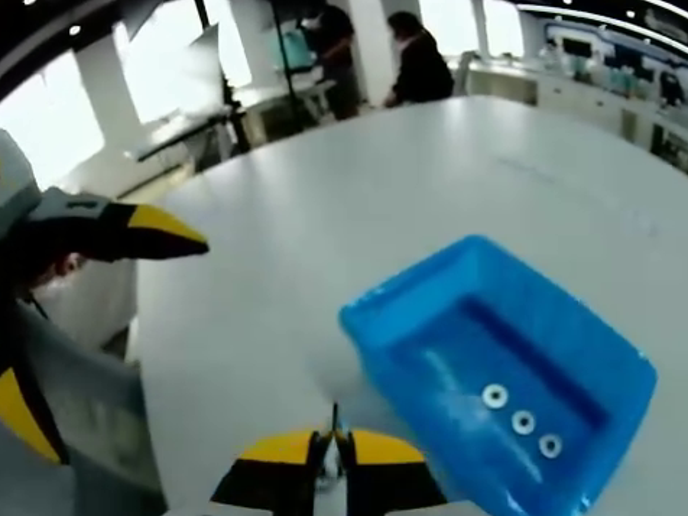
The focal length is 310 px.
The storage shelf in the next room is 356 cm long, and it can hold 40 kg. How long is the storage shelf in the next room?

The storage shelf in the next room is 356 cm long.

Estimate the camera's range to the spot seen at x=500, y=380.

I'd estimate 0.171m.

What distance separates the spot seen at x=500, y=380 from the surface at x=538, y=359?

Roughly 0.034m in a straight line.

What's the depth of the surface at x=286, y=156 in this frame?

It's about 0.597m away.

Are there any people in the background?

Yes, there are people in the background near the windows.

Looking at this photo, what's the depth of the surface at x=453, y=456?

The depth is 0.120m.

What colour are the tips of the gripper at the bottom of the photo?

Yellow and black

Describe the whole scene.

A robot gripper is over a pale table that holds a blue tray with three small white rings in it. Another black and yellow gripper is at the left. Behind the table is a bright room with windows, people and other work surfaces.

